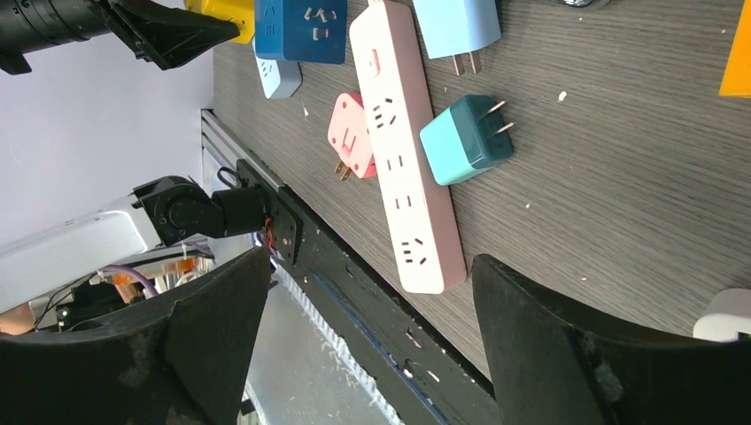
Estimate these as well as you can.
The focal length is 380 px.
**Question:** If the aim is to nudge the pink power strip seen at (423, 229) so it ends up nearer the blue charger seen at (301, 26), should the gripper contact the pink power strip on its right or left side from the camera's perspective?
Options: left | right
**Answer:** right

**Question:** If the items were listed from top to bottom as they appear in the image, would the pink power strip come after the blue charger?
Options: no | yes
**Answer:** yes

**Question:** Numbering them 1 and 2 from the right in this photo, which gets number 1, the pink power strip or the blue charger?
Options: the pink power strip | the blue charger
**Answer:** the pink power strip

